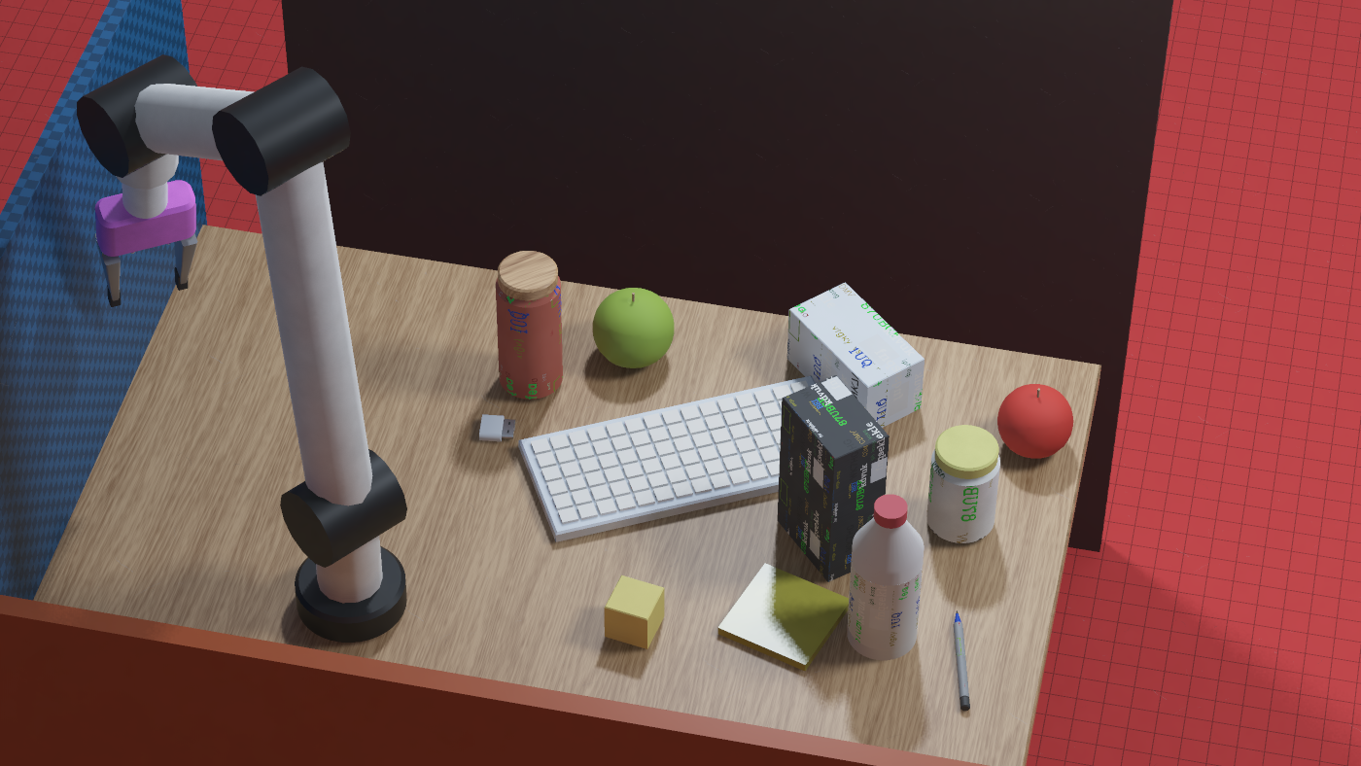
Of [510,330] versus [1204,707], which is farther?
[1204,707]

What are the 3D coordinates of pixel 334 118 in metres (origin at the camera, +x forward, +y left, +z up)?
(3.031, 0.286, 0.219)

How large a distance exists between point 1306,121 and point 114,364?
1968mm

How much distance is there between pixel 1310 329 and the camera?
4632mm

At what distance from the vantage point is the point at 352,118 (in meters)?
4.125

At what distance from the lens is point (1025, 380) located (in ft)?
11.927

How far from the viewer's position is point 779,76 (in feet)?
12.943

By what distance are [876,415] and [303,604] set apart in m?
0.596

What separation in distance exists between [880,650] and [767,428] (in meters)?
0.300

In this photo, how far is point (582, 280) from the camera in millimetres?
4228

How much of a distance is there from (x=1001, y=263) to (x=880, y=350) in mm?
539

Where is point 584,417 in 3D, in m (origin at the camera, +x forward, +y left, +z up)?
(3.595, 0.094, -0.034)

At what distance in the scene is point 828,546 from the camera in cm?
341.2

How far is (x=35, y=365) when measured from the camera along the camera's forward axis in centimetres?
332.2

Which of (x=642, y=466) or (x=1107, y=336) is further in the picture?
(x=1107, y=336)

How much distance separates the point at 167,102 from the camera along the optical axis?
3.125 metres

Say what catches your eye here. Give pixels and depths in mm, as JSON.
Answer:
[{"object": "jar", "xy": [529, 325], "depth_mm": 3531}, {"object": "pen", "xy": [961, 664], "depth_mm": 3365}]

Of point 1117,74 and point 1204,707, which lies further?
point 1204,707
